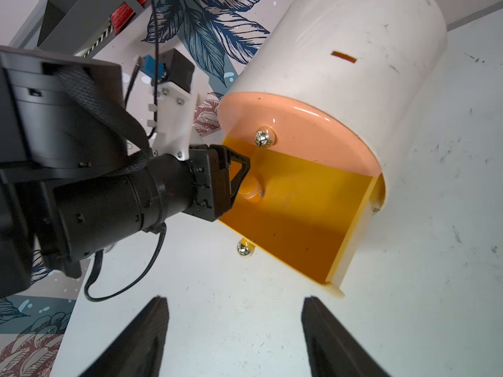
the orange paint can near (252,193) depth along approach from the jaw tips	9 in.
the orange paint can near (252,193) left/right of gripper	Right.
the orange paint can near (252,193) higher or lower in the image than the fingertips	Higher.
